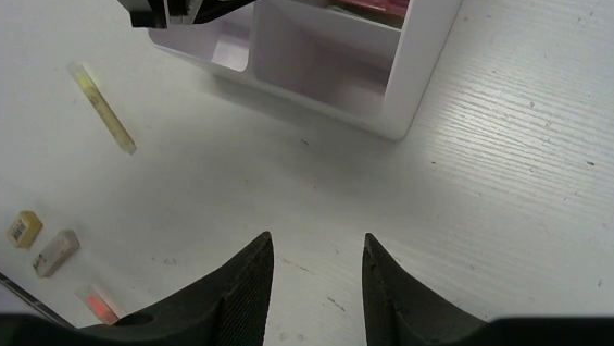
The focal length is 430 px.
<question>Does the end effector need a leftward or rightward shift to align with the beige eraser at pixel [26, 225]?</question>
<answer>Left</answer>
<question>Measured only along the gripper's pointing direction, how far away from the fingertips is the beige eraser at pixel [26, 225]?</question>
<answer>16.1 cm</answer>
